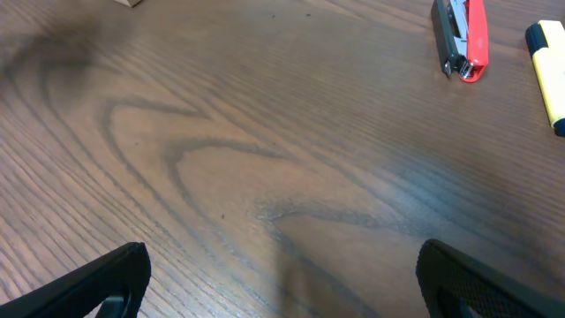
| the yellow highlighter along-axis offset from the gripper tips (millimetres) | 193 |
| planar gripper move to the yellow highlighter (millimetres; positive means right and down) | [224, -68] |
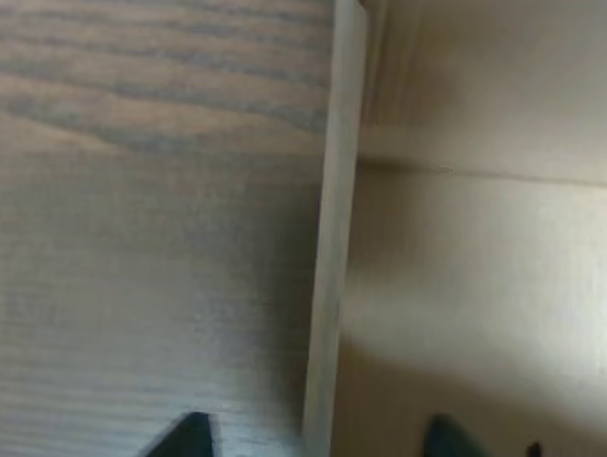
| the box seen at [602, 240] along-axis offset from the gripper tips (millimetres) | 106 |
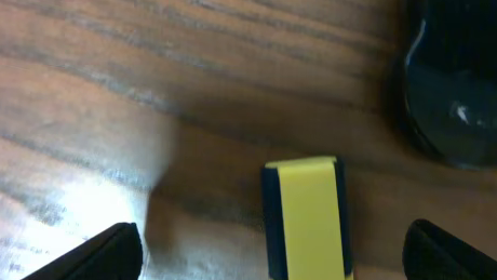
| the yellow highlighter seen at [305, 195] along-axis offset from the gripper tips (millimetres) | 7 |
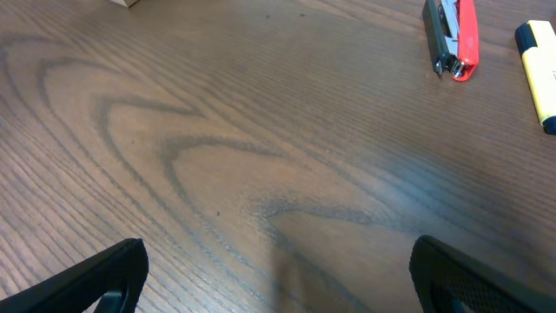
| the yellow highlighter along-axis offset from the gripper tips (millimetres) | 190 |
